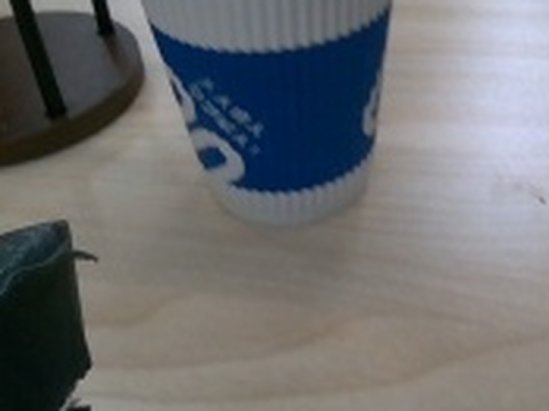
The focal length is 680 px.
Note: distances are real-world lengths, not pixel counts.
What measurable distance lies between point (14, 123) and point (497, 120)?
183 millimetres

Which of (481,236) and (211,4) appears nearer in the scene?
(211,4)

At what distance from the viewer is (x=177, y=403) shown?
0.18 meters

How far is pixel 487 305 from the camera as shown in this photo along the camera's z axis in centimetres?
19.2

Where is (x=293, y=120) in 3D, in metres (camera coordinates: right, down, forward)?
(0.006, -0.024, 0.192)

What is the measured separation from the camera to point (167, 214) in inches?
9.32

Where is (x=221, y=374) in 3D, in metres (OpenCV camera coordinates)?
(-0.014, 0.045, 0.185)

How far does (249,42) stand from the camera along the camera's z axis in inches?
6.81

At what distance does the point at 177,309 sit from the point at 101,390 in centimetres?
3.1

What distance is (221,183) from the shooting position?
0.726 ft

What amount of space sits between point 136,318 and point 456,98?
153 millimetres

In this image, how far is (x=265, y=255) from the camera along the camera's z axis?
217mm

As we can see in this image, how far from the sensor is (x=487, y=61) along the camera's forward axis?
11.49 inches

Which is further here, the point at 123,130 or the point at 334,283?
the point at 123,130

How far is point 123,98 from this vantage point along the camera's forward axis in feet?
0.93

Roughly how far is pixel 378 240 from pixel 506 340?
53mm

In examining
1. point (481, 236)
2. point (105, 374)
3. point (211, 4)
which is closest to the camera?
point (211, 4)

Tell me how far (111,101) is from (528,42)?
0.18m

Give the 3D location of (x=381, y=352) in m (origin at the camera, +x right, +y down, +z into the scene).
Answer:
(0.029, 0.040, 0.184)

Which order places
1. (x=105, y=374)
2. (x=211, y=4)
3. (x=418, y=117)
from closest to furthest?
(x=211, y=4)
(x=105, y=374)
(x=418, y=117)

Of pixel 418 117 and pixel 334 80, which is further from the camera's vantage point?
pixel 418 117

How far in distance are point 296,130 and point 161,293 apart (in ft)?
0.21

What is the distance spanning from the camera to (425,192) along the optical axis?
0.23m
